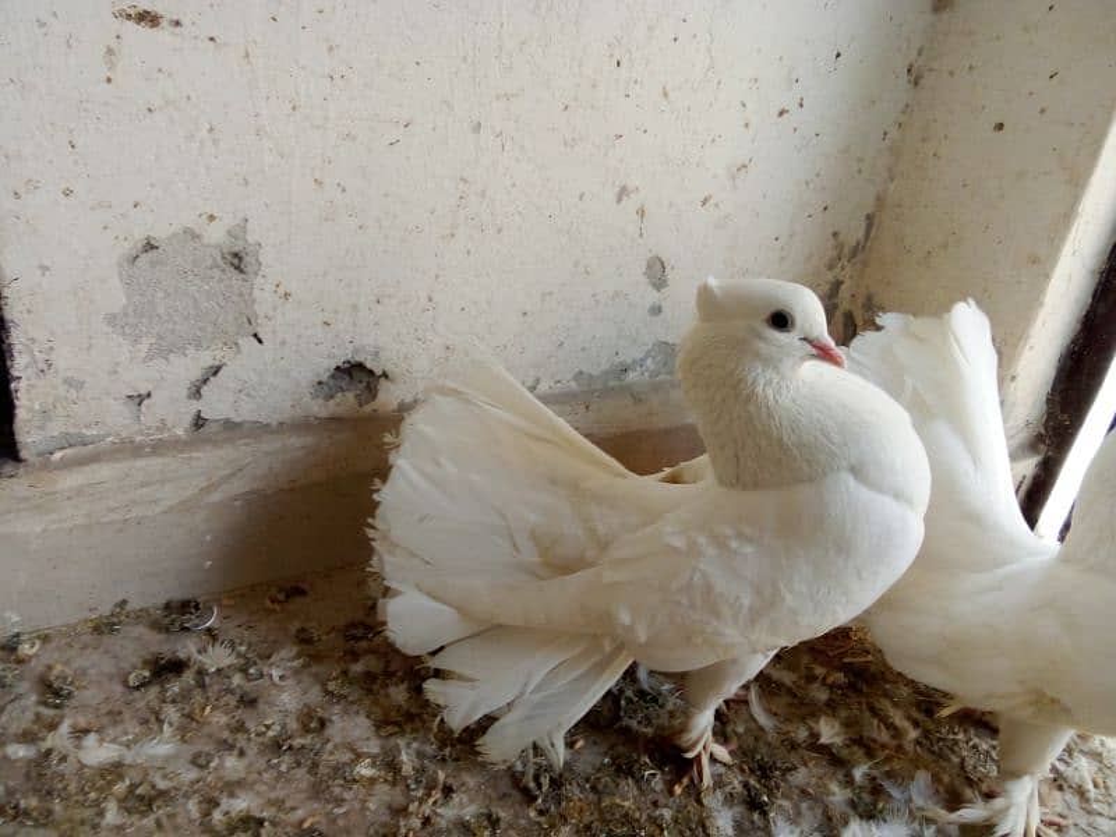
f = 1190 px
depth reading for the white pigeon near (636, 543): 557 mm
depth reading for point (1051, 226): 674 mm
depth reading for point (158, 694): 613 mm
depth reading for point (216, 473): 637 mm
depth reading for point (772, 225): 726 mm
dist the white pigeon near (636, 543) to point (1051, 226): 316 mm
